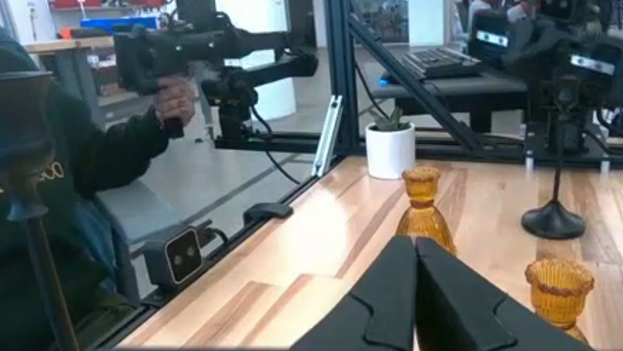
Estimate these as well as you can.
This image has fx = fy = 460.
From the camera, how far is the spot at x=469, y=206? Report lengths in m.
Roughly 0.571 meters from the viewpoint.
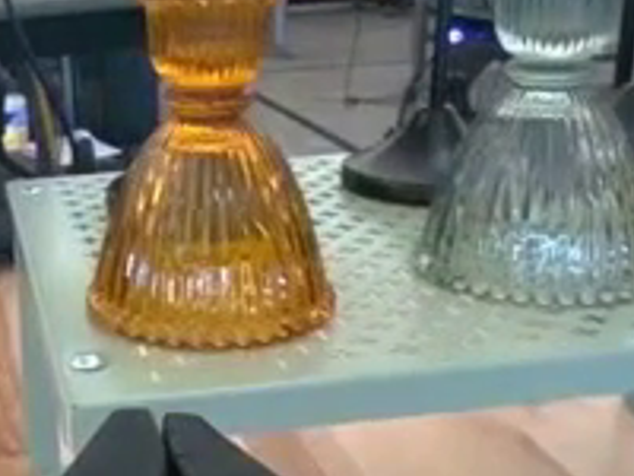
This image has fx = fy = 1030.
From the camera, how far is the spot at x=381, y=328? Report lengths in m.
Roughly 0.281 meters from the viewpoint.
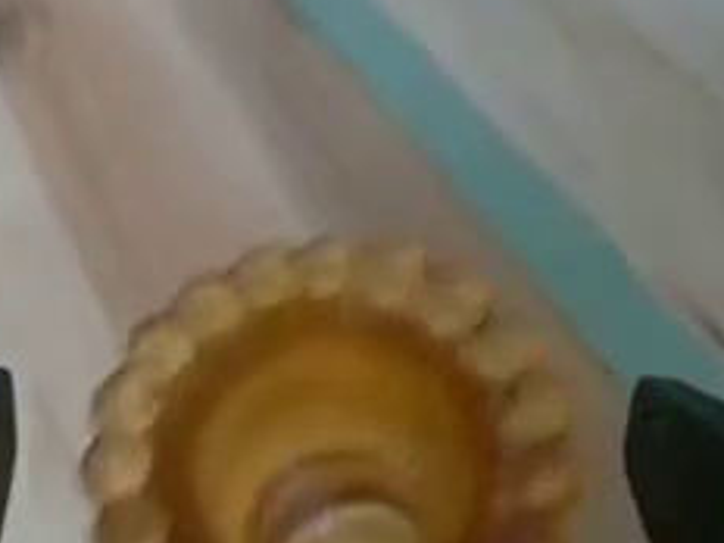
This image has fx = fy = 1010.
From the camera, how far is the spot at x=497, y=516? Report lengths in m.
Roughly 0.080 meters from the viewpoint.
